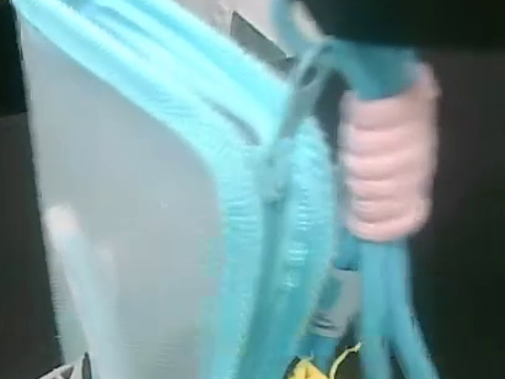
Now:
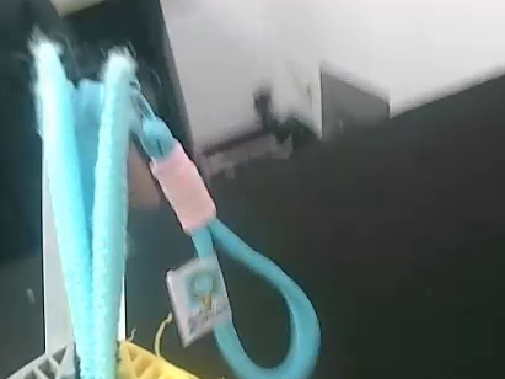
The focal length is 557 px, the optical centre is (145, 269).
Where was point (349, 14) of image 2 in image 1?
out of view
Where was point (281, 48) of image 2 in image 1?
out of view
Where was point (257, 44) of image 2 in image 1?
out of view
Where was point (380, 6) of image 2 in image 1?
out of view
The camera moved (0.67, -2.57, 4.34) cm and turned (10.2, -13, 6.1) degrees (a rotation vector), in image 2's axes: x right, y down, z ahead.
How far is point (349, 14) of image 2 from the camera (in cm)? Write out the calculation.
Match in image 1: out of view, so can't triangulate
Depth by eye ≈ 115.1 cm
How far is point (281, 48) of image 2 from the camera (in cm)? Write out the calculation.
Match in image 1: out of view, so can't triangulate
Depth by eye ≈ 132.6 cm
